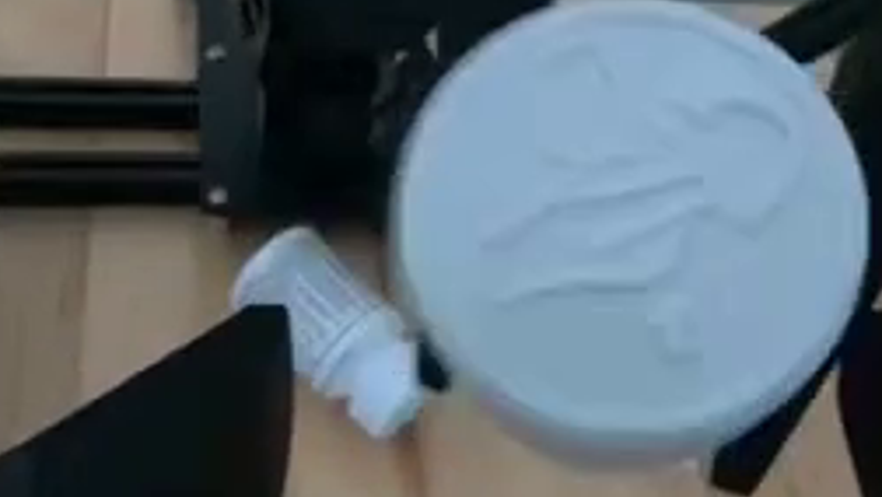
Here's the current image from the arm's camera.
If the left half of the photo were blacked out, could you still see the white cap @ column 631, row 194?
Yes

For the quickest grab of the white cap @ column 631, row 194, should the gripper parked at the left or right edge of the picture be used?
Right

